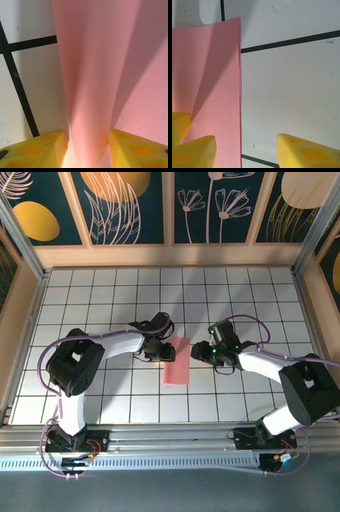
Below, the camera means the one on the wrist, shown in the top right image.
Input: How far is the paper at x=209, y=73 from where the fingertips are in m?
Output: 0.087
